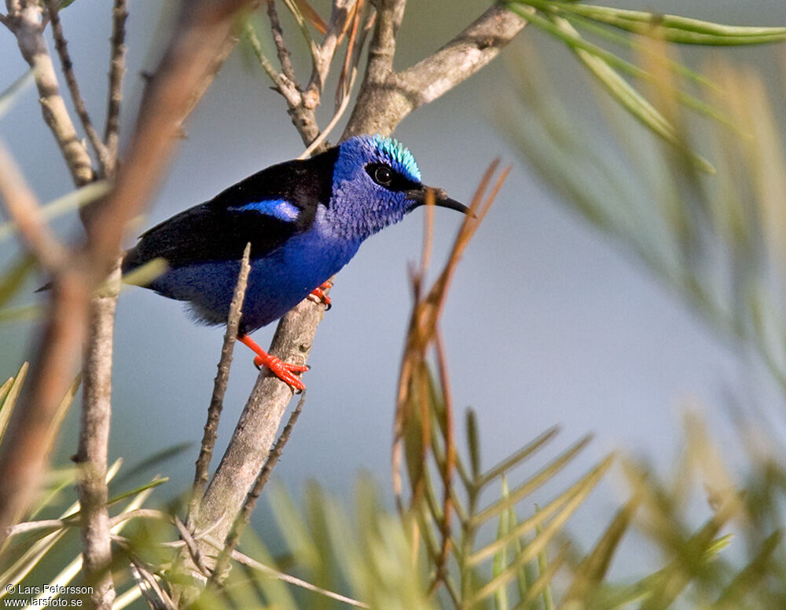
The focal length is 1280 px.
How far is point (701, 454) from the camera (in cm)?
14.3
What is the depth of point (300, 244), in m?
0.315
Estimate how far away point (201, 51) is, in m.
0.133
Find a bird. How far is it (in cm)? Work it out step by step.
Location: (284, 235)
Edge pixels: (163, 294), (416, 167)
Size in pixels = sqrt((416 - 163)^2 + (294 - 167)^2) = 283 px
Physical size: about 7.2 cm
Distance = focal length * physical size / size in pixels = 1280 * 7.2 / 283 = 32.6 cm
